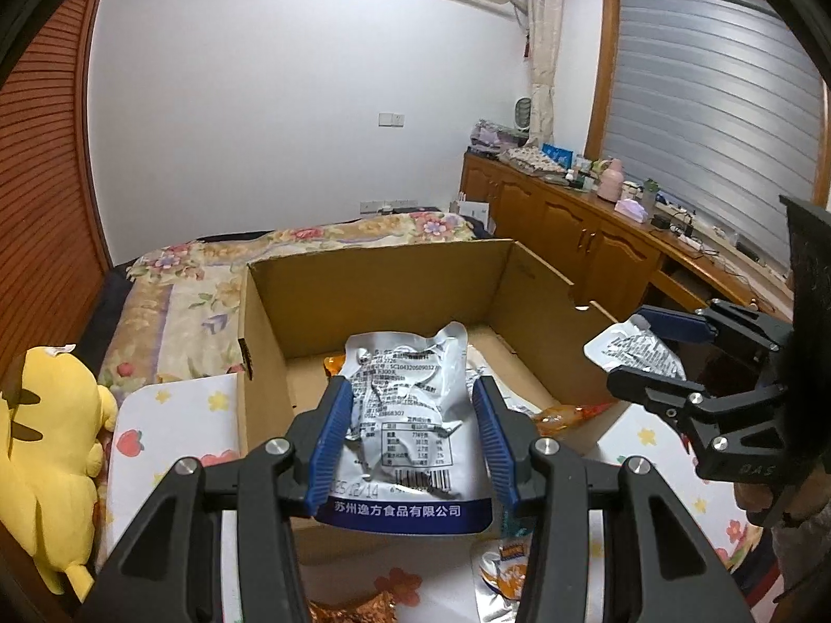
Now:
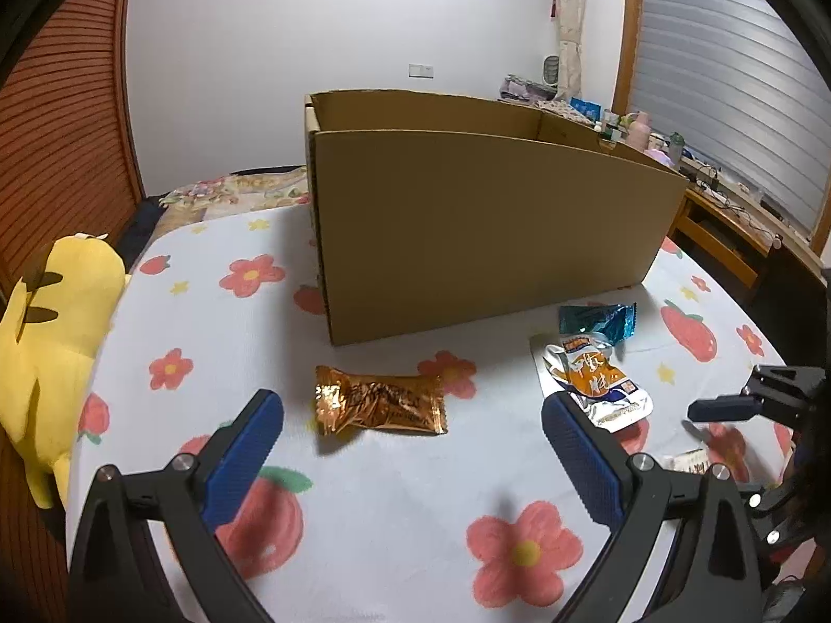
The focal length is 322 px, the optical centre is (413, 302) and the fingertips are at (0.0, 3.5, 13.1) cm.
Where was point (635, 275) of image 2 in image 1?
[591, 440]
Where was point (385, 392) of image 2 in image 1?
[351, 618]
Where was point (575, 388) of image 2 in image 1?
[502, 593]
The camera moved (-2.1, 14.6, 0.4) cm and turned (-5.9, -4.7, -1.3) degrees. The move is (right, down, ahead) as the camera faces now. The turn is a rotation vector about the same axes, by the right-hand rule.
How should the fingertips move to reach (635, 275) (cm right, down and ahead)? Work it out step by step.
Match in image 1: (591, 440)
Lens distortion: too large to triangulate
Depth by eye ≈ 25.4 cm
Right of the camera ≈ 21.2 cm
Down from the camera ≈ -2.5 cm
From the fingertips = (right, down, depth) − fingertips = (21.2, -2.5, 25.4) − (0.0, 3.5, 13.1) = (21.2, -6.0, 12.3) cm
Between the fingers? no
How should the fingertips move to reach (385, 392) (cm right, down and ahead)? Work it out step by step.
Match in image 1: (351, 618)
Lens distortion: too large to triangulate
Depth by eye ≈ 14.6 cm
Right of the camera = (x − centre x) × depth / focal length = (385 − 413) × 14.6 / 322 = -1.3 cm
Down from the camera = (y − centre y) × depth / focal length = (392 − 302) × 14.6 / 322 = 4.1 cm
From the fingertips = (right, down, depth) − fingertips = (-1.3, 4.1, 14.6) − (0.0, 3.5, 13.1) = (-1.3, 0.6, 1.5) cm
Between the fingers? maybe
